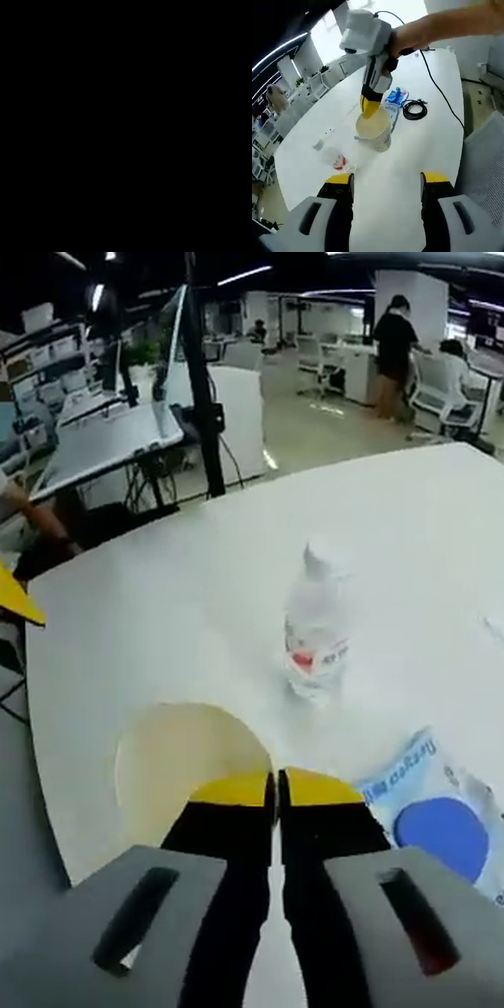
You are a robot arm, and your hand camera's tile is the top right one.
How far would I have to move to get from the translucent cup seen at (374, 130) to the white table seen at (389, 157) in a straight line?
About 18.4 cm.
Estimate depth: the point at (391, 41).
About 14.1 cm.
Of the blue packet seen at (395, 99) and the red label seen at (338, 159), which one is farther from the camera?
The blue packet.
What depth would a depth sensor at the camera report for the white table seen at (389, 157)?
About 35.2 cm.
